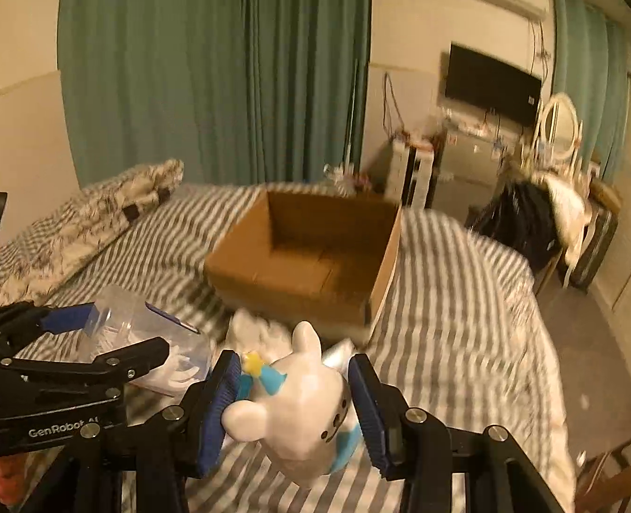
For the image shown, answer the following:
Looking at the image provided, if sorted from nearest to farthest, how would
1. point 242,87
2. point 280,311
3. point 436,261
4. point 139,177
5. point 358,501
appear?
point 358,501 < point 280,311 < point 436,261 < point 139,177 < point 242,87

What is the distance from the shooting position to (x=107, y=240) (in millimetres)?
510

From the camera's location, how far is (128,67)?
35.03 inches

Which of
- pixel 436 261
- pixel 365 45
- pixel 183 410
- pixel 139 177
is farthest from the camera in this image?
pixel 365 45

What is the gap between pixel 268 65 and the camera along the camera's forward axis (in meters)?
1.900

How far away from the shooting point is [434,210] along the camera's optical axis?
1790mm

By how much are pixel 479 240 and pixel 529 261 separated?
26.38 inches

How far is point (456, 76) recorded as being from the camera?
1.555m

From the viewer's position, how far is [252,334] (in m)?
0.324

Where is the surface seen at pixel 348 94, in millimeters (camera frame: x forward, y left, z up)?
(1952, -267, 1232)

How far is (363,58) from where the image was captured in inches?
68.56

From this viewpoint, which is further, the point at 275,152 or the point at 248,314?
the point at 275,152

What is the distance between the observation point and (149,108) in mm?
1108

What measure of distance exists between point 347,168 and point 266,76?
988mm

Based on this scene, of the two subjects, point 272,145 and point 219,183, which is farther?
point 272,145

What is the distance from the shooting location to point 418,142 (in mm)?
1645

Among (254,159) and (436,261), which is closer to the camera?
(436,261)

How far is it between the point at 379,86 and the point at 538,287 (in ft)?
5.579

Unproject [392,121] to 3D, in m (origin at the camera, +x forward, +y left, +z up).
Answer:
(1.921, -0.572, 0.997)

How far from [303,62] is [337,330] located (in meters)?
2.194

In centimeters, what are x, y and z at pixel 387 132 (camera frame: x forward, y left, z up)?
(197.9, -53.9, 92.9)

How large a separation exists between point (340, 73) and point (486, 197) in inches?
53.06

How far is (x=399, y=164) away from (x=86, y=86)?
1687mm
